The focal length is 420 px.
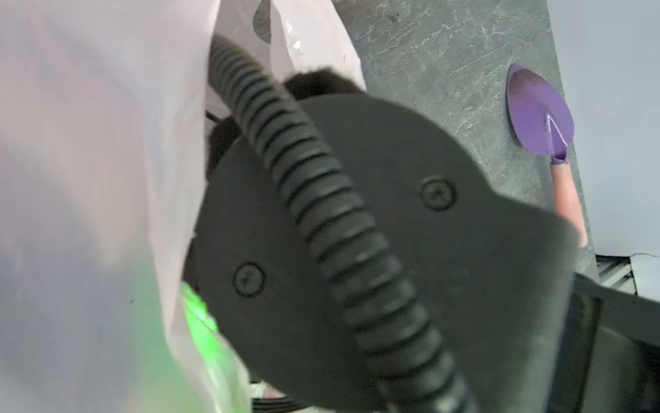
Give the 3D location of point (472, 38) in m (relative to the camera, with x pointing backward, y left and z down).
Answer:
(-0.519, -0.149, -0.174)

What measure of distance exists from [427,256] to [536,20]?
2.028ft

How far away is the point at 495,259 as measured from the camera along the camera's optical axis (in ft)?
0.242

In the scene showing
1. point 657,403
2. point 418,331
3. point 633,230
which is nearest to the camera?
point 418,331

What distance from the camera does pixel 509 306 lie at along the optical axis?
2.84 inches

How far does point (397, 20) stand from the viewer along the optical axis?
445mm

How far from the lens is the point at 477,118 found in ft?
1.695

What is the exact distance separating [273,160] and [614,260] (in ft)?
2.454

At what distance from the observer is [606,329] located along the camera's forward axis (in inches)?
5.10

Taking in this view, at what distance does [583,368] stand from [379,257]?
9.0cm

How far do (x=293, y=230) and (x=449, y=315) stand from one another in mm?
27

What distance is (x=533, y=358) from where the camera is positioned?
2.79 inches

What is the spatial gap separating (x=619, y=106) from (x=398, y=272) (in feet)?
2.194

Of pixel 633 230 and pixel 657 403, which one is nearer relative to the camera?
pixel 657 403

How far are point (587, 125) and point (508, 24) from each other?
0.609 feet

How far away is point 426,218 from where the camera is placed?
0.247 ft

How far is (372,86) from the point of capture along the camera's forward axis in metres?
0.421

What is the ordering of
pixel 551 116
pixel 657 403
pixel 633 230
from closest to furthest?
pixel 657 403 < pixel 551 116 < pixel 633 230

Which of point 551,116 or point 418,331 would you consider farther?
point 551,116

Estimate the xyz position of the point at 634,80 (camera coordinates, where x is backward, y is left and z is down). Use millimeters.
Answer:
(-611, -352, -142)

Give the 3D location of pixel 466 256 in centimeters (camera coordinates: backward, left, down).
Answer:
(-7.3, -2.0, 0.7)

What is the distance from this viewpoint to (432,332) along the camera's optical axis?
6.4 centimetres
